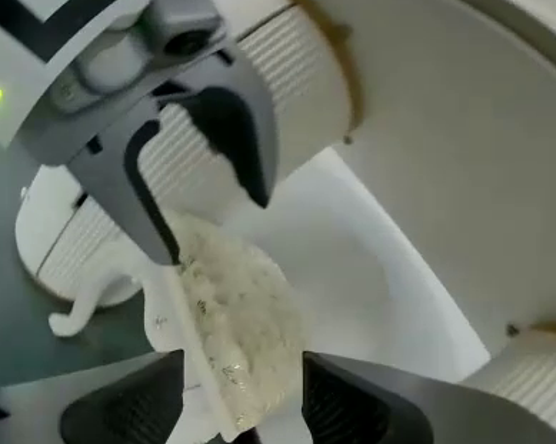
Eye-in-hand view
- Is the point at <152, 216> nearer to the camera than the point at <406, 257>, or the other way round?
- The point at <152, 216>
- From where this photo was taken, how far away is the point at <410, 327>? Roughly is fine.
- 0.47m
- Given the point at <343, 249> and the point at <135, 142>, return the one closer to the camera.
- The point at <135, 142>
